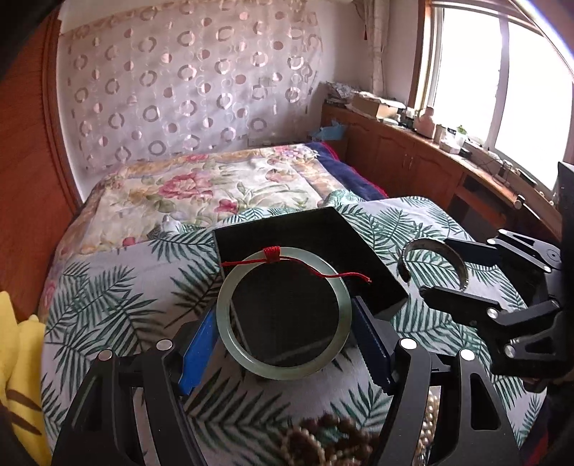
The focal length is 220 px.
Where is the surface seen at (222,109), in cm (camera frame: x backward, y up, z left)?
(-156.6, 114.3, 54.7)

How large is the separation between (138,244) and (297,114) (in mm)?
2009

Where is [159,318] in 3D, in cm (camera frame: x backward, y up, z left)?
(-17.8, -7.2, 12.3)

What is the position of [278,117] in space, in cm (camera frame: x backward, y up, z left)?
(-177.6, 115.9, 7.4)

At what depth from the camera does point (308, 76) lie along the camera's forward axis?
158.9 centimetres

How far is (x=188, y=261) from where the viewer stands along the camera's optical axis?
234mm

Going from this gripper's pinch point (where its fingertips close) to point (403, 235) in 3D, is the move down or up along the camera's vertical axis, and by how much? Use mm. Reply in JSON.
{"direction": "up", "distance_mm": 48}

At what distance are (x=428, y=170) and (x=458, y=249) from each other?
1.31m

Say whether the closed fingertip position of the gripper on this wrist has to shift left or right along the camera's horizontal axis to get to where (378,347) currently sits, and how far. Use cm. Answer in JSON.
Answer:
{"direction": "right", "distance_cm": 3.6}

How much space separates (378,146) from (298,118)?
84.0 cm

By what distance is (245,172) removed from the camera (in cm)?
103.5

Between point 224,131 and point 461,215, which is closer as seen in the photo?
point 461,215

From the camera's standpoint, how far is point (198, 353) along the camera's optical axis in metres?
0.08

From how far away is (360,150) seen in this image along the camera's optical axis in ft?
5.33

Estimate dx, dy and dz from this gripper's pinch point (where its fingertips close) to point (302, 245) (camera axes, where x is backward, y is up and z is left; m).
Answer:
(-0.098, 0.033, -0.017)

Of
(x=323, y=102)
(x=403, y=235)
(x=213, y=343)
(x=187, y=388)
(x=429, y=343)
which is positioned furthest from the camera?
(x=323, y=102)

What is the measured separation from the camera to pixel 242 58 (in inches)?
51.42

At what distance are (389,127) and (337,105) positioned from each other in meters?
0.70

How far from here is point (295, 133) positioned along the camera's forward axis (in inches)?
76.48

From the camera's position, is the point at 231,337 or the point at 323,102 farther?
the point at 323,102

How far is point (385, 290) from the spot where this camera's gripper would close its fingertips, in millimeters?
90

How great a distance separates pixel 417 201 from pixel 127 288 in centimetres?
49.0

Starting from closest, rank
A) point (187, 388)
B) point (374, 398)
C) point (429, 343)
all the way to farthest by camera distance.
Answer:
point (187, 388) → point (374, 398) → point (429, 343)

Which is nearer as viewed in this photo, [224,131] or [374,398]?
[374,398]

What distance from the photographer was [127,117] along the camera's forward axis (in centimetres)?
122.3

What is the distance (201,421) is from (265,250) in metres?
0.14

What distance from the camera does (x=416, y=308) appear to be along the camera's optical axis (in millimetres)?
205
